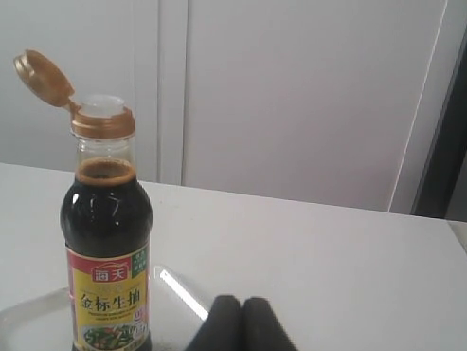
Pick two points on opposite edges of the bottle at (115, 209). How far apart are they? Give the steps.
Physical size ≈ 6.4 cm
Endpoints: (61, 220), (150, 203)
Size in the image = √((150 - 61)² + (220 - 203)²) = 91 px
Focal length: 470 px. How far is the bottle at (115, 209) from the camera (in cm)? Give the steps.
Distance = focal length × physical size / size in the image = 470 × 6.4 / 91 = 33.1 cm
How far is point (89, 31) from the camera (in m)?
1.065
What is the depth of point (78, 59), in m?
1.097
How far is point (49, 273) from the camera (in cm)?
53.8
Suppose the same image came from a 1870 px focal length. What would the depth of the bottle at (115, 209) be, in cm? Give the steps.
Distance = focal length × physical size / size in the image = 1870 × 6.4 / 91 = 131.5 cm
